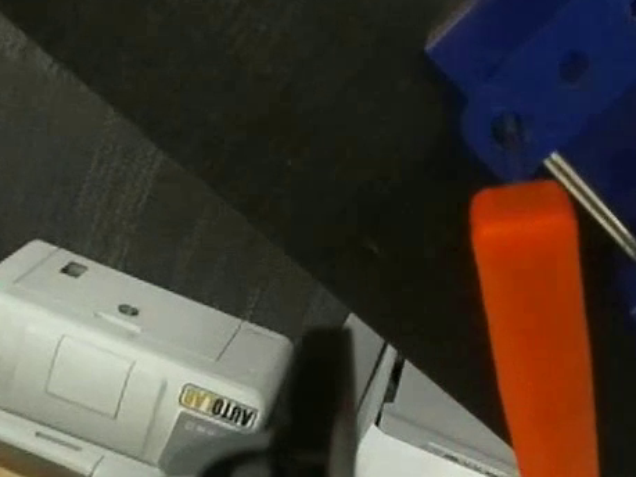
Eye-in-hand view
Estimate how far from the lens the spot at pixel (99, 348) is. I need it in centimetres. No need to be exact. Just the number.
121
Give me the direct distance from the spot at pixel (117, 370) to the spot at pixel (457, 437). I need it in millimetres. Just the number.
424
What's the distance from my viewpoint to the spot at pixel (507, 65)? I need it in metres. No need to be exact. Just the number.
0.29
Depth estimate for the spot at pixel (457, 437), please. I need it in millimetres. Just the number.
1011
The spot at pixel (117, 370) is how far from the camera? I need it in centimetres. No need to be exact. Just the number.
121
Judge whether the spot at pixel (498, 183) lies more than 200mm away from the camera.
yes
